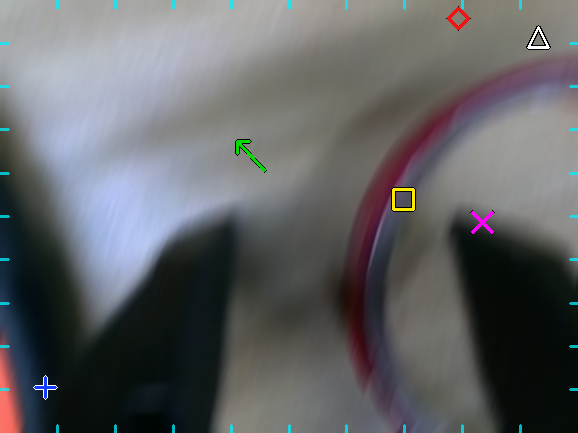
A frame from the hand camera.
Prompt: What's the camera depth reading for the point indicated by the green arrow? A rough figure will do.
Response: 0.11 metres.

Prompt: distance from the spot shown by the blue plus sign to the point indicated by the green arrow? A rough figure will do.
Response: 0.06 metres.

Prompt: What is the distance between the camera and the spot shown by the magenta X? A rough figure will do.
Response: 0.10 metres.

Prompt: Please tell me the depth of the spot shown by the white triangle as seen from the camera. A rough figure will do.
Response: 0.12 metres.

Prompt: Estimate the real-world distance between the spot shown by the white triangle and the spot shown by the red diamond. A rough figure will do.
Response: 0.02 metres.

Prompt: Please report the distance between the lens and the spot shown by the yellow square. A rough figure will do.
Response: 0.10 metres.

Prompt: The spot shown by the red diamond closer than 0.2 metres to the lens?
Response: Yes.

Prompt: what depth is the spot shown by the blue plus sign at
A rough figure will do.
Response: 0.10 metres.

